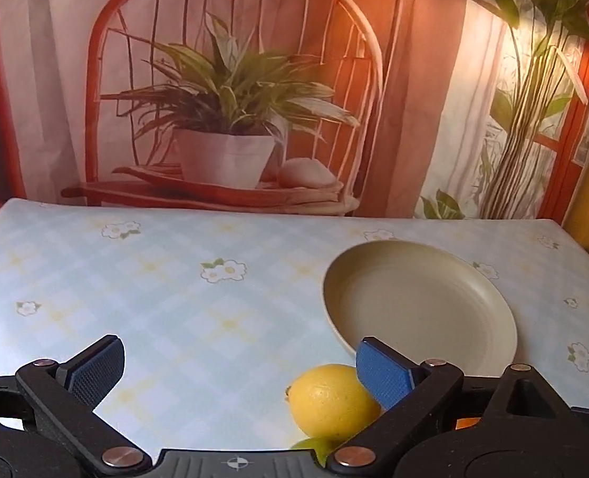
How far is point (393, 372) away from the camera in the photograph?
0.369ft

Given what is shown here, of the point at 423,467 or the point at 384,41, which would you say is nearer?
the point at 423,467

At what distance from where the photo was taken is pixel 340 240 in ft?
1.537

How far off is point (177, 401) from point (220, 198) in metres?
0.363

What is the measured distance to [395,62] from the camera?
19.66 inches

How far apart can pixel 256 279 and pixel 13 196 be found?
434 mm

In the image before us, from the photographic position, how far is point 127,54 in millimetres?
435

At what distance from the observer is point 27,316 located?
0.298m

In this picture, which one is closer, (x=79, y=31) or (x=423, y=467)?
(x=423, y=467)

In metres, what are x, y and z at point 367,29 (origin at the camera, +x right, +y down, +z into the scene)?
(0.104, -0.274, 0.465)

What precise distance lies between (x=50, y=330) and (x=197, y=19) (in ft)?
1.285

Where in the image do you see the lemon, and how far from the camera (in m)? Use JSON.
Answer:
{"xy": [331, 400], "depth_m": 0.238}

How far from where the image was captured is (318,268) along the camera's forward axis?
420 mm

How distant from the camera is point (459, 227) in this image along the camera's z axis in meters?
0.538

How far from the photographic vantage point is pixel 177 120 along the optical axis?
505 millimetres

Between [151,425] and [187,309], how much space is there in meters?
0.121

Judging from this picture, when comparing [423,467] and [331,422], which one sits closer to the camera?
[423,467]

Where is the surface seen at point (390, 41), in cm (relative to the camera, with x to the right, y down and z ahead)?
(13.8, -26.6, 47.8)
